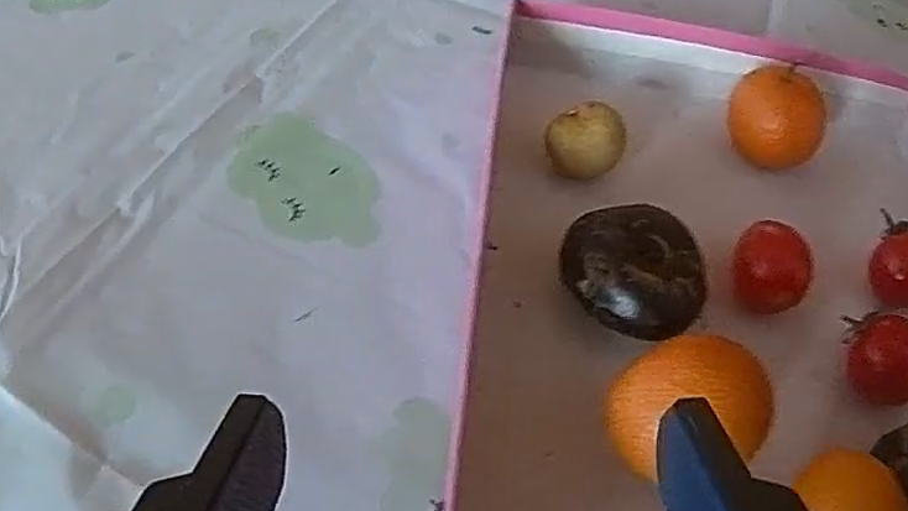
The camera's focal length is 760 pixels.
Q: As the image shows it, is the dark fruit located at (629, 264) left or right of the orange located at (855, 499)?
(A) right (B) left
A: (B)
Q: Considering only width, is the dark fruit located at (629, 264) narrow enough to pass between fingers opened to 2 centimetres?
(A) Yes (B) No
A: (B)
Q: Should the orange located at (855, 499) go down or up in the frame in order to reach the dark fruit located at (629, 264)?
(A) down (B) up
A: (B)
